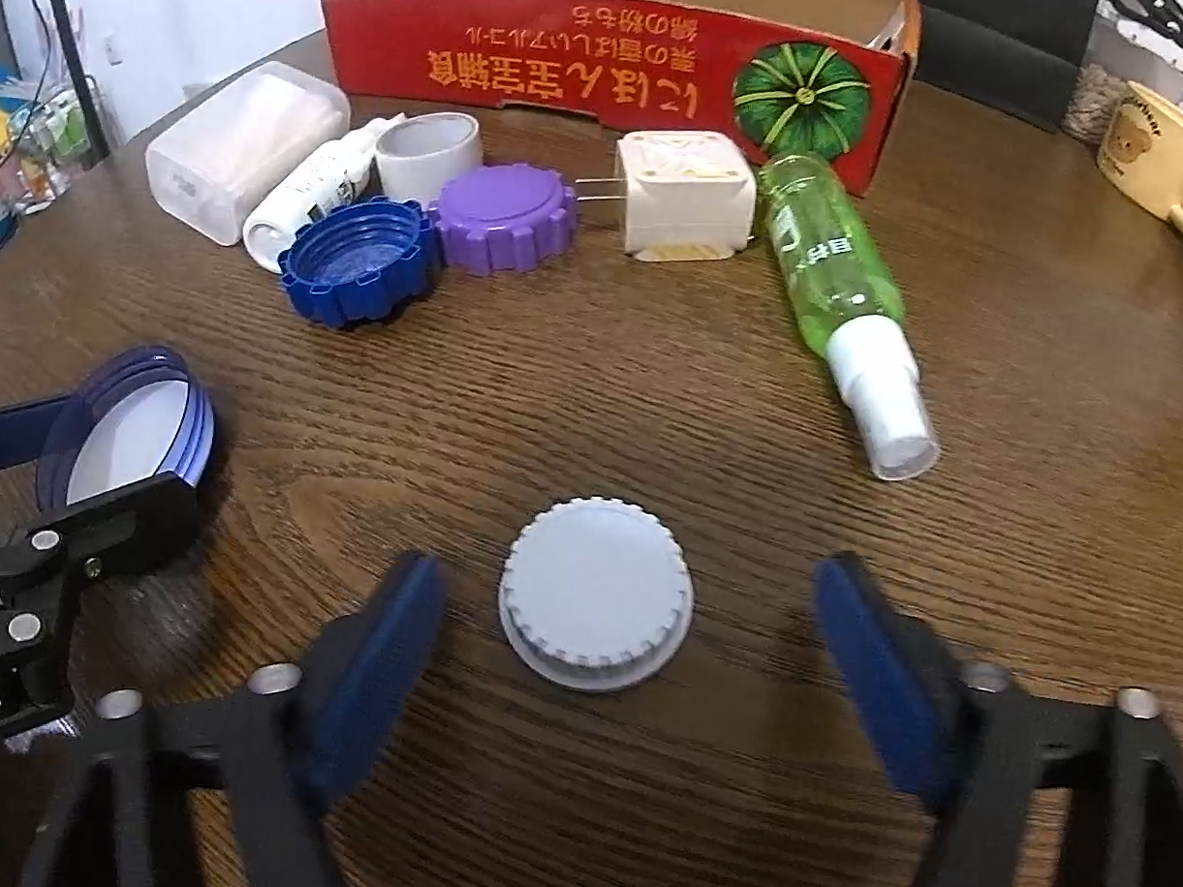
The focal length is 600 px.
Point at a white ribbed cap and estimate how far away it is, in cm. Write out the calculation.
Pixel: (598, 585)
Edges: (499, 595), (693, 595)
Size in pixels = 693 - 499 = 194 px
True size ≈ 3.8 cm
Distance = focal length · true size / size in pixels = 600 · 3.8 / 194 = 11.8 cm
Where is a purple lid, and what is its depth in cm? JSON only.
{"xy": [512, 213], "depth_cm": 18.8}
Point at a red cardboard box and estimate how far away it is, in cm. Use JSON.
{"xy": [775, 56], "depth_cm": 20.7}
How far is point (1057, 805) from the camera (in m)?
0.087
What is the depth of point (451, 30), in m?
0.253
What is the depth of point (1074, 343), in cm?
18.8
